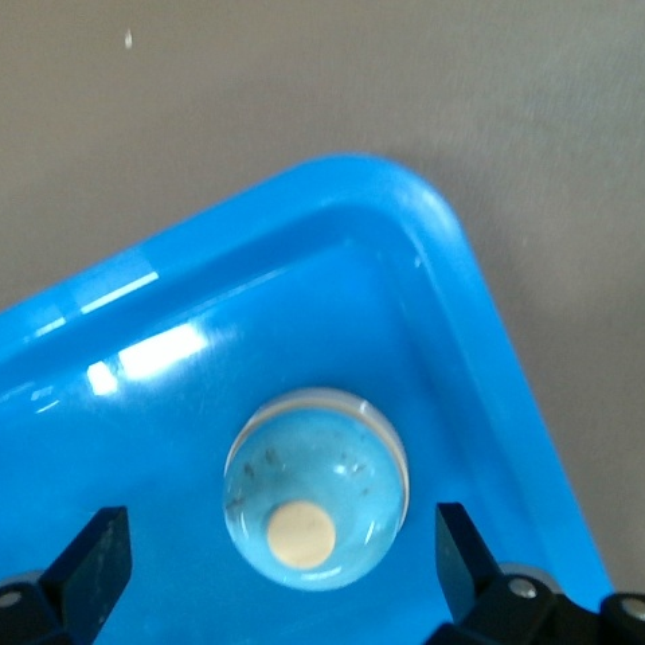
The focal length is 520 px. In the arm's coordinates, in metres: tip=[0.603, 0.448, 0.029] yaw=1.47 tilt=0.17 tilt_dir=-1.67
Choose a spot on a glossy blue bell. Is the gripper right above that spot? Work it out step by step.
Glossy blue bell: pixel (315, 489)
Where the gripper would land: (282, 513)
Error right in the picture: about 0.013 m
Error up in the picture: about 0.012 m
Picture right, in the arm's axes = (cos(yaw), sin(yaw)) = (cos(1.47), sin(1.47)) = (0.101, 0.995)
Picture up, in the arm's axes = (-sin(yaw), cos(yaw)) = (-0.995, 0.101)
Move = error right * picture right + error up * picture up = 0.013 * (0.101, 0.995) + 0.012 * (-0.995, 0.101) = (-0.011, 0.014) m
Target = tip + move = (0.603, 0.448) + (-0.011, 0.014) = (0.592, 0.462) m
Distance to move = sqrt((-0.011)^2 + 0.014^2) = 0.018 m
Lined up (within 0.02 m)? 0.018 < 0.02, so yes
